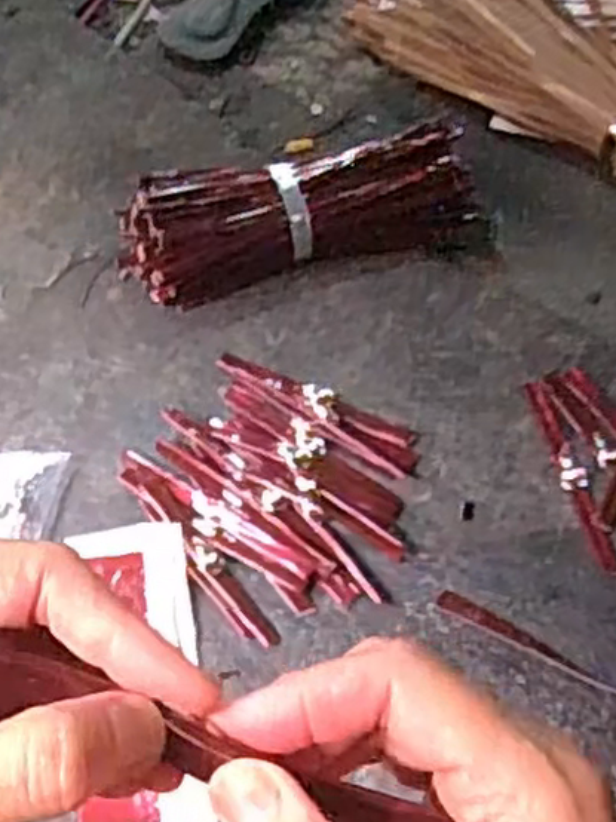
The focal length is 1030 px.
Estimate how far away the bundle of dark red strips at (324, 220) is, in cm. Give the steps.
Edges: (122, 250), (473, 183)
Real size ~ 26.6 cm
Size in the image = sqrt((473 - 122)**2 + (250 - 183)**2) = 357 px
Depth = focal length * real size / size in the image = 1030 * 26.6 / 357 = 76.7 cm
